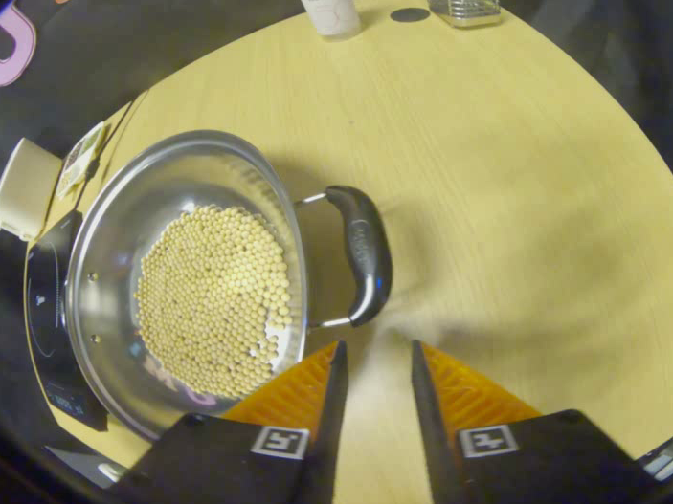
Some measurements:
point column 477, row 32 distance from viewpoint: 24.9 cm
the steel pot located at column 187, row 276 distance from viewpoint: 26.8 cm
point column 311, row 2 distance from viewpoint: 24.7 cm
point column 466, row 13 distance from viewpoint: 22.5 cm
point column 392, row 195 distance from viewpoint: 23.0 cm
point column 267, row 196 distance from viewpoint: 21.2 cm
